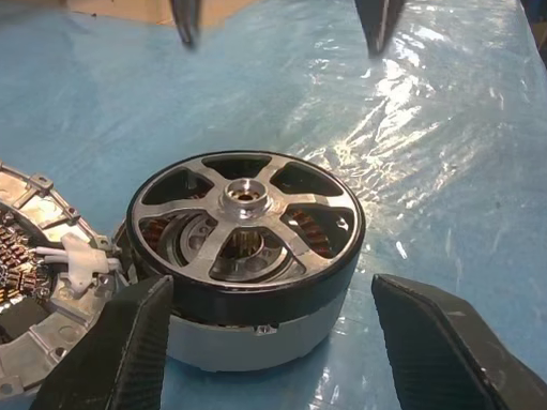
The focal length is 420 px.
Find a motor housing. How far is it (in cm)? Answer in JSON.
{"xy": [251, 338], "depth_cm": 14.1}
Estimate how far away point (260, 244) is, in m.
0.151
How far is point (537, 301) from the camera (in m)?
0.188
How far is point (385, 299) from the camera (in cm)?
9.8
